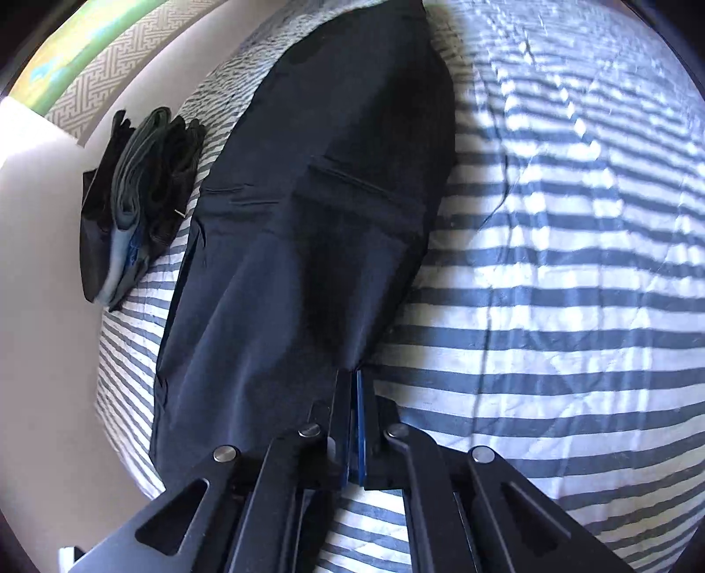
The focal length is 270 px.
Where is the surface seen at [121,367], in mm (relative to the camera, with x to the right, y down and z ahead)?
(-337, 95, 284)

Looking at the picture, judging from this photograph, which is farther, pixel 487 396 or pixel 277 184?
pixel 277 184

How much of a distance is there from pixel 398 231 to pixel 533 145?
0.10 metres

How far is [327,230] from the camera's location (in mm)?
129

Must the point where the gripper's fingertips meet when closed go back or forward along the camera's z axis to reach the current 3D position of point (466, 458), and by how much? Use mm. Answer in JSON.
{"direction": "back", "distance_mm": 66}

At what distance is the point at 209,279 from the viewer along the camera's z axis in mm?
183

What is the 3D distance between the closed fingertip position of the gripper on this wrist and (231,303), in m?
0.08

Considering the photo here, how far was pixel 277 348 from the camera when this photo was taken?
125 millimetres

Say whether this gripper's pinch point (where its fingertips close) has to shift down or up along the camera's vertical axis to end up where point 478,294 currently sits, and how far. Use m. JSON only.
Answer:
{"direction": "up", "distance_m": 0.040}

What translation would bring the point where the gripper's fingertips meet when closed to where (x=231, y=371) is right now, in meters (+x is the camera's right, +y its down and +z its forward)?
(-0.071, 0.004, 0.016)

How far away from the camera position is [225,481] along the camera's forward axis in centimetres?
5.3

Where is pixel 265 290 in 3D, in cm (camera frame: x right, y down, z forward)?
(-4.4, -0.6, 13.5)

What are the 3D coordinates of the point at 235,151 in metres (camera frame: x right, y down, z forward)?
(-0.110, -0.143, 0.213)

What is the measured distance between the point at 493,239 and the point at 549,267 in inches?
1.19

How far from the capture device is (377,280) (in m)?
0.12

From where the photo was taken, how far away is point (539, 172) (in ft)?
0.35

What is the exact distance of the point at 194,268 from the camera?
0.20 m

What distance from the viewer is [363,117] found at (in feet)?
0.41

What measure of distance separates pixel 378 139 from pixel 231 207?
5.05 inches

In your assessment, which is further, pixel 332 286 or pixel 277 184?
pixel 277 184

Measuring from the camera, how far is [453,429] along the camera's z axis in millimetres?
106

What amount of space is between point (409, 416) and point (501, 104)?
196mm

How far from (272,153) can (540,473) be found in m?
0.26

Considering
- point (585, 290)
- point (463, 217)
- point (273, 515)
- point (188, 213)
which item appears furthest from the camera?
point (188, 213)

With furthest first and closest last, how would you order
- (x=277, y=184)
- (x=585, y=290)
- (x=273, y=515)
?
(x=277, y=184), (x=585, y=290), (x=273, y=515)

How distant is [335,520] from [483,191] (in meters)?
0.20

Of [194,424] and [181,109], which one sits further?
[181,109]
